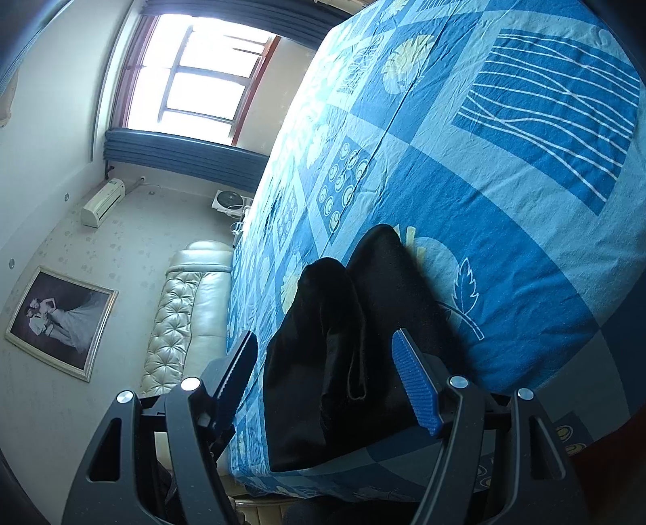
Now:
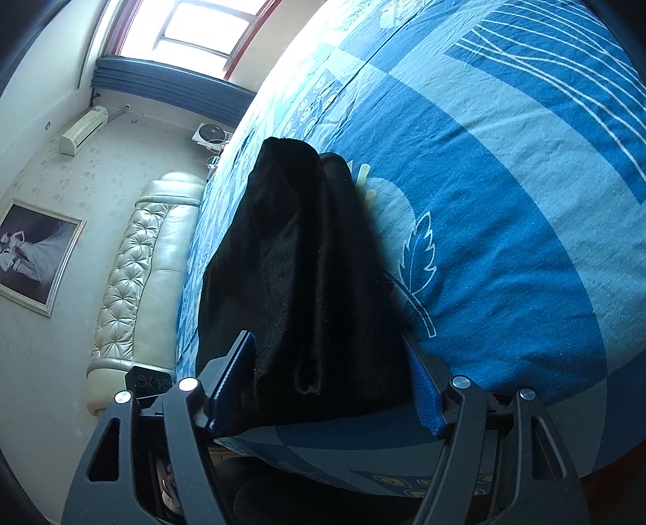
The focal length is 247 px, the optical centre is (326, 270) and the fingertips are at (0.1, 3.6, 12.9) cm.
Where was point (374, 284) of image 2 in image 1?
[433, 315]
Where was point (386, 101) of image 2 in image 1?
[415, 171]
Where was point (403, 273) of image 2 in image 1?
[456, 302]
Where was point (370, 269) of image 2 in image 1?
[428, 305]
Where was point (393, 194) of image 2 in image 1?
[438, 248]
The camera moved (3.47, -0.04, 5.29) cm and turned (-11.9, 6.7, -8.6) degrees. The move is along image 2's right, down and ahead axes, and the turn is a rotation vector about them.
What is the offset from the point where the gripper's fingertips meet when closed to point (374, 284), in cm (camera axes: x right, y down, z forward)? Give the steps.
Match in image 1: (433, 315)
Lens distortion: too large to triangulate
Depth by eye ≈ 11.2 cm
Right of the camera = (x - centre x) × depth / focal length = (374 - 326) × 11.2 / 247 = 2.2 cm
Down from the camera = (y - centre y) × depth / focal length = (284 - 270) × 11.2 / 247 = 0.6 cm
From the fingertips = (right, down, depth) - fingertips = (2.2, 0.6, 11.2) - (0.1, 3.6, 12.9) = (2.1, -3.0, -1.7) cm
If I closed now, would that point be between the fingertips? no
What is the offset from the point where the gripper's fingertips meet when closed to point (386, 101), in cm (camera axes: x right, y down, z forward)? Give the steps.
Match in image 1: (415, 171)
Lens distortion: too large to triangulate
Depth by eye ≈ 15.2 cm
Right of the camera ≈ 4.6 cm
Down from the camera ≈ -12.9 cm
From the fingertips = (right, down, depth) - fingertips = (4.6, -12.9, 15.2) - (0.1, 3.6, 12.9) = (4.5, -16.5, 2.3) cm
If I closed now, would that point be between the fingertips? no
